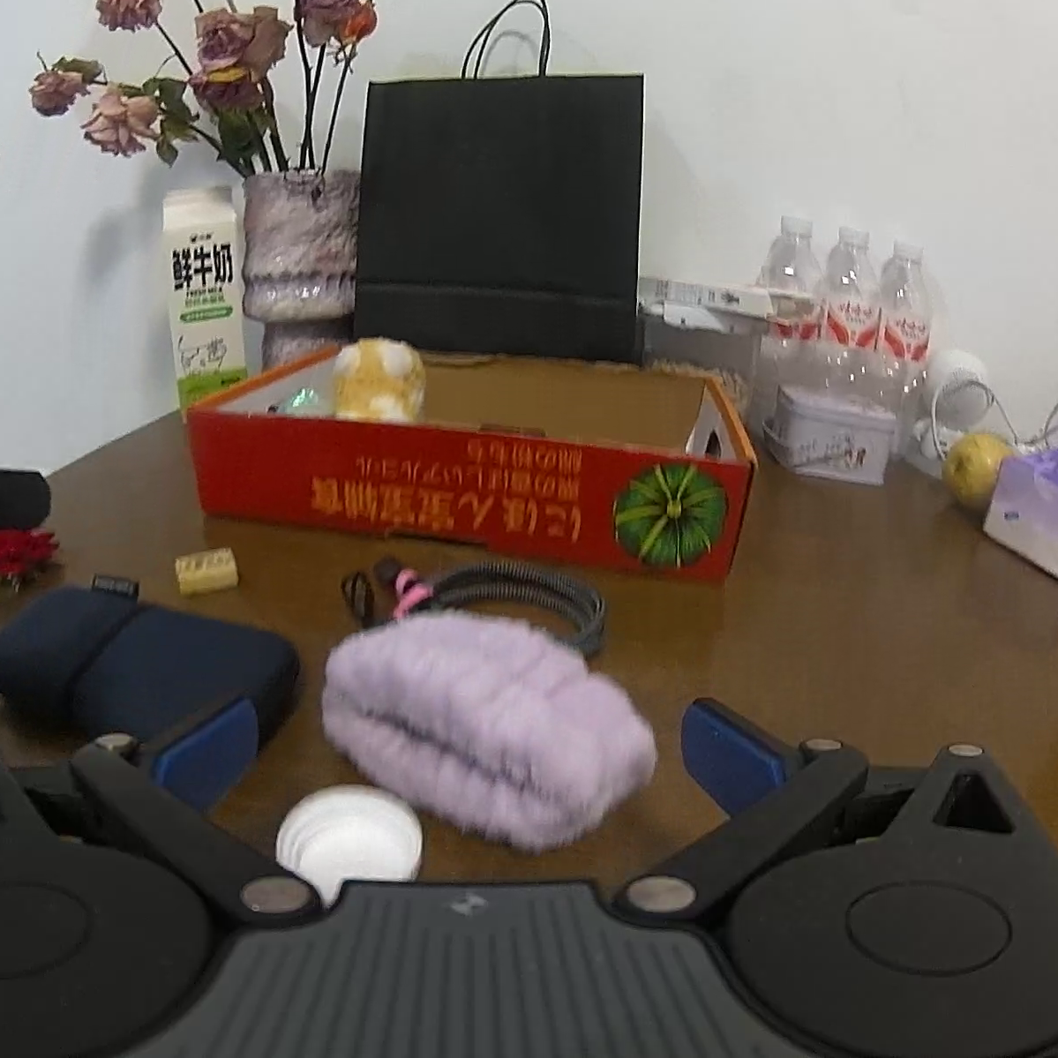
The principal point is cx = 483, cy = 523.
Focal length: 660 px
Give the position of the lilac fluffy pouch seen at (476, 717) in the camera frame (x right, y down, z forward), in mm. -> (2, 47, 176)
